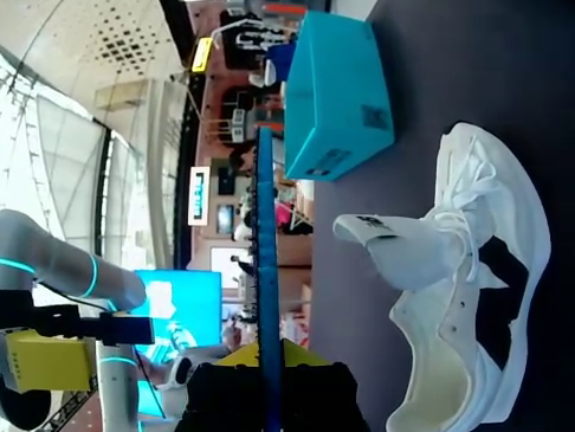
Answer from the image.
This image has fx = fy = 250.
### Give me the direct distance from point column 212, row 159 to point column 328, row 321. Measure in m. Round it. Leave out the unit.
6.2

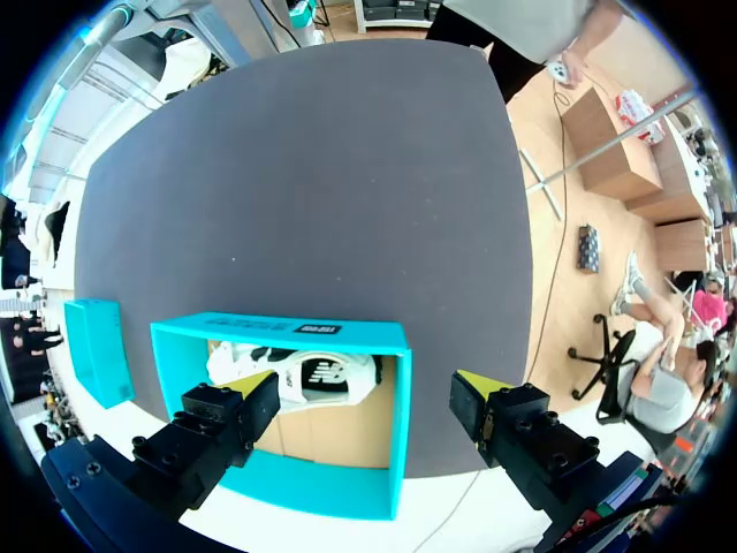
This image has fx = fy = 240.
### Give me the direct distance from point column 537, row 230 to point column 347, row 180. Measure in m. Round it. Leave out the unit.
1.1

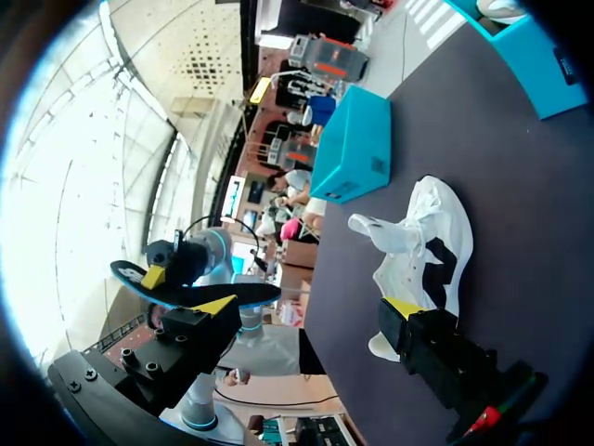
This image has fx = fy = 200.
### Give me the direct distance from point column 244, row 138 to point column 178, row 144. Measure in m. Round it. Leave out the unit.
2.3

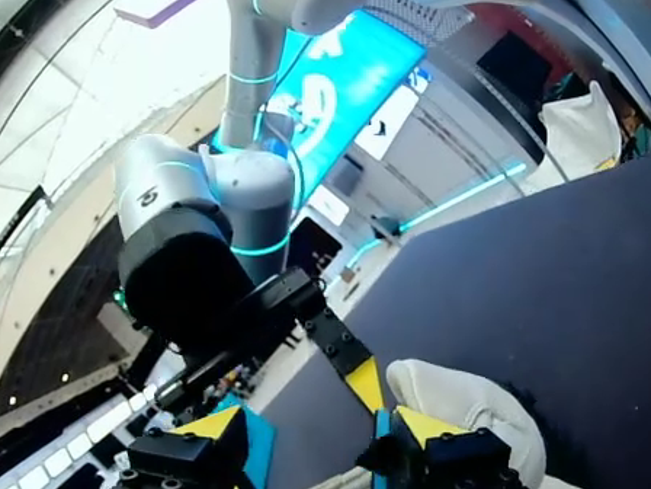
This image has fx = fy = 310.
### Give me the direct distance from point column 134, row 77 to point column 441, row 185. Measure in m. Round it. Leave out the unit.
5.0

